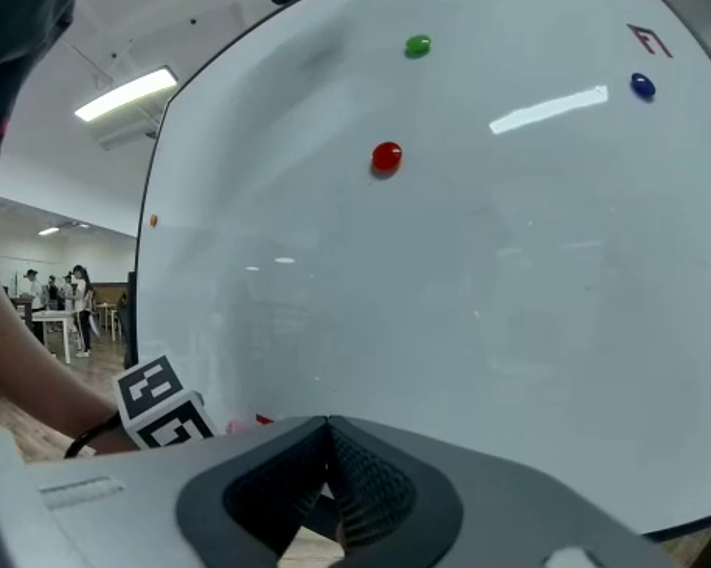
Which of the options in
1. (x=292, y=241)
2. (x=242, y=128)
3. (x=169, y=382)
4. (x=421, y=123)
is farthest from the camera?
(x=242, y=128)

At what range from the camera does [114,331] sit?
3233mm

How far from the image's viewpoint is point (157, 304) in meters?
0.41

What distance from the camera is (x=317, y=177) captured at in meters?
0.26

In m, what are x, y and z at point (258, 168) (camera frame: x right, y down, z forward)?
(-0.134, -0.166, 0.299)

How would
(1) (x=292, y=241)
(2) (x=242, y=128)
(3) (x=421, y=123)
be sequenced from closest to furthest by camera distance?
(3) (x=421, y=123)
(1) (x=292, y=241)
(2) (x=242, y=128)

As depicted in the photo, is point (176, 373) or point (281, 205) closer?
point (176, 373)

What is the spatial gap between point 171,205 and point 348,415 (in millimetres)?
532

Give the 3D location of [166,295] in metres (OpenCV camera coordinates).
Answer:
(-0.386, 0.020, 0.393)

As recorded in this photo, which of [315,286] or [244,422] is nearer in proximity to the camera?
[315,286]

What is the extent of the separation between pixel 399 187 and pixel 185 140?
528 mm

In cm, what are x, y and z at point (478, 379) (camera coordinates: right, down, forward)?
(10.6, 7.9, 18.1)

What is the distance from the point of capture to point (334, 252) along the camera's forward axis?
0.24 metres

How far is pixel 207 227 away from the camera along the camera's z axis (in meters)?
0.34

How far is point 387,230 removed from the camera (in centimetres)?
22.1

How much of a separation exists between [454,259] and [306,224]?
159mm

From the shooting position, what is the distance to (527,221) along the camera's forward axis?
0.571 feet

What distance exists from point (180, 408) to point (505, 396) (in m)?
0.27

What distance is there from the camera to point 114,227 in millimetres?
2673

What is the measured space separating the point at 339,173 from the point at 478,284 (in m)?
0.18

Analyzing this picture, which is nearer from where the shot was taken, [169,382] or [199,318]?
[169,382]

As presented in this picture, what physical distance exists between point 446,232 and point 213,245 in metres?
0.33

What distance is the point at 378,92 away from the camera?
233 mm
